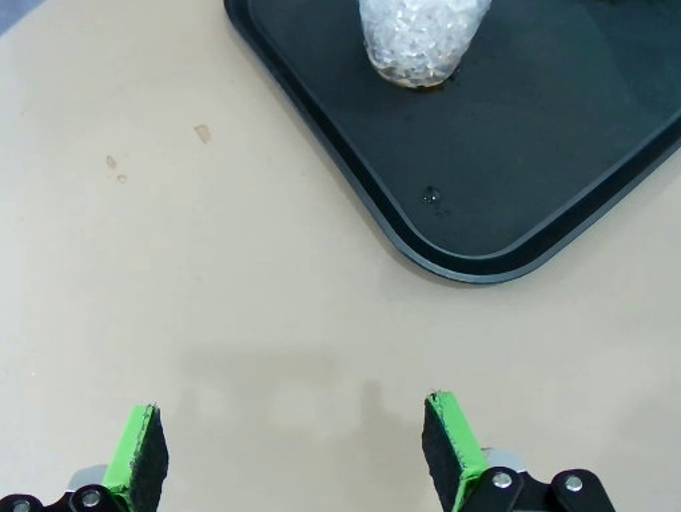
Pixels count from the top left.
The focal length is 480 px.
Q1. I'd like the distance from the camera to the spot at pixel [168, 146].
A1. 26.5 centimeters

Q2. Relative to the camera, is the spot at pixel [319, 499] nearer than the spot at pixel [70, 46]? Reply YES or NO.
A2. YES

Q3. How much farther from the camera is the spot at pixel [26, 23] than the spot at pixel [516, 341]?
A3. 4.3 centimeters

Q4. Report the depth value at the spot at pixel [241, 396].
A4. 24.3 centimeters

